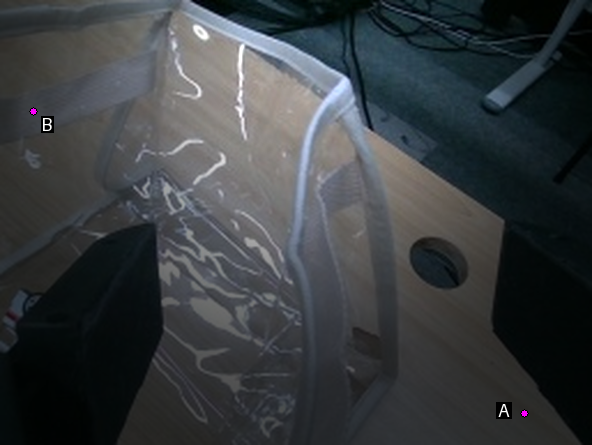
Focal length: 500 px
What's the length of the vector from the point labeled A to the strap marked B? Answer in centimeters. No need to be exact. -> approximately 36 centimeters
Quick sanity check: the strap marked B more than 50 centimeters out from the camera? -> no
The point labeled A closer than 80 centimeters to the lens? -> yes
